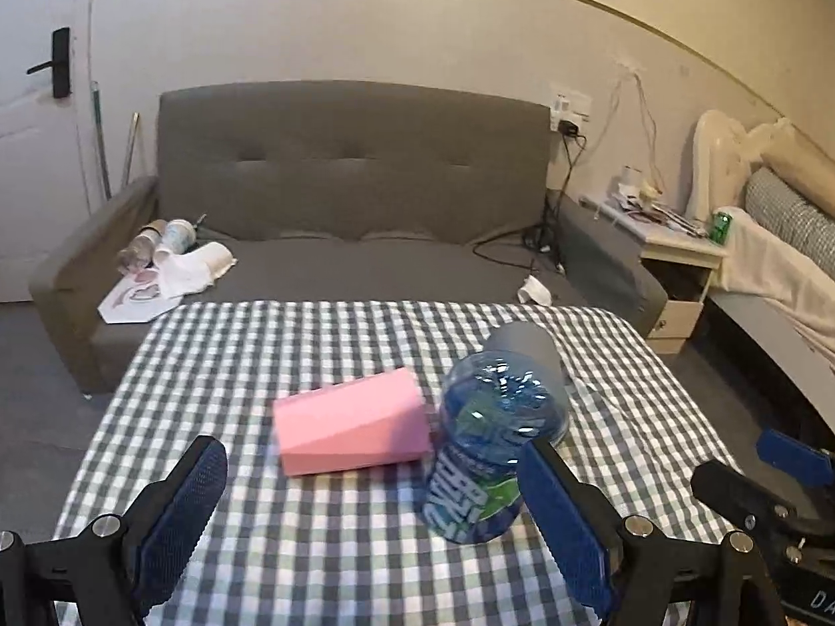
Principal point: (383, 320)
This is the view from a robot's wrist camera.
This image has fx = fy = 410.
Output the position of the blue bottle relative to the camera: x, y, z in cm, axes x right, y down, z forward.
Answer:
[6.3, 3.5, 19.2]
